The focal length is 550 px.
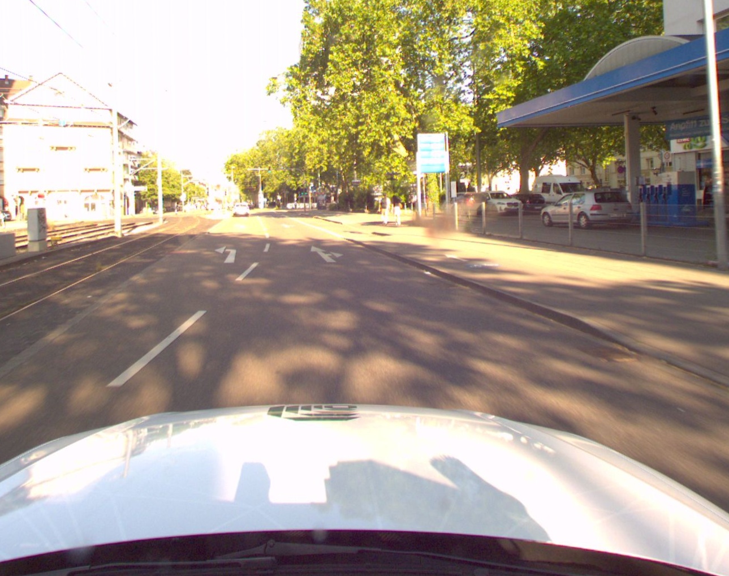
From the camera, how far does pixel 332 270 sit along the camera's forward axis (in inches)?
454

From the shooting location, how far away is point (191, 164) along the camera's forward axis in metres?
64.3

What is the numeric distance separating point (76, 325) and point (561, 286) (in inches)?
267

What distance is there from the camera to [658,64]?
14.9m

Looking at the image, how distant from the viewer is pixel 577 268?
10.4 meters

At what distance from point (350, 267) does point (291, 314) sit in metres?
4.97

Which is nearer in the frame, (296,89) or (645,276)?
(645,276)

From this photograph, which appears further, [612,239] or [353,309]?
[612,239]

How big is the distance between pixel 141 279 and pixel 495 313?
6.26 m

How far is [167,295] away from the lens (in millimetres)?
8432

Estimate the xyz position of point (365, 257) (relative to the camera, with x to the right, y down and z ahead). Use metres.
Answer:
(-0.05, -0.79, 14.04)

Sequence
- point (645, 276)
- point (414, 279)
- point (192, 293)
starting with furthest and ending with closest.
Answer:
point (414, 279), point (645, 276), point (192, 293)

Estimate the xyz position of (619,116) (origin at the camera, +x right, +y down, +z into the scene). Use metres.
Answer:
(10.74, -7.27, 23.87)

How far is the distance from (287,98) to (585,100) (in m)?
25.2

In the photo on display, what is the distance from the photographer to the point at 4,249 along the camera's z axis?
533 inches

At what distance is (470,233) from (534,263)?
24.2 ft

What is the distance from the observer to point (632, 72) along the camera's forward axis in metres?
15.8

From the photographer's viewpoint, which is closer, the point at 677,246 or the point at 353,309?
the point at 353,309

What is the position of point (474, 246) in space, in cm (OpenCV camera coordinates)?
(278, -112, 1474)

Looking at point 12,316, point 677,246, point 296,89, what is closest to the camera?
point 12,316

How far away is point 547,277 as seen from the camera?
953 cm

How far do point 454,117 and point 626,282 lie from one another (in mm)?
31082

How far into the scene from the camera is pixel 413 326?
21.9 ft
